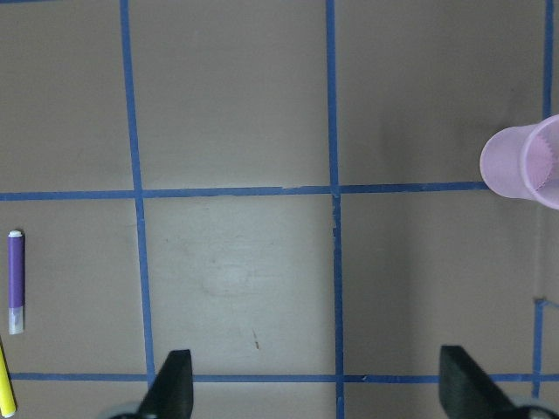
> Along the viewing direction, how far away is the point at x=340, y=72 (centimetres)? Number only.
47.0
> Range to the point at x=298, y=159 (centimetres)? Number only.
48.3
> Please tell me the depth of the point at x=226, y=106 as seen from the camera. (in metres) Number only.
0.481
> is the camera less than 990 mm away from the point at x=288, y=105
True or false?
True.
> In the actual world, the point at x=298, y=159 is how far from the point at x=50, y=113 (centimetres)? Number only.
30.7
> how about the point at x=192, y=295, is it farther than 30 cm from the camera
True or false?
True.
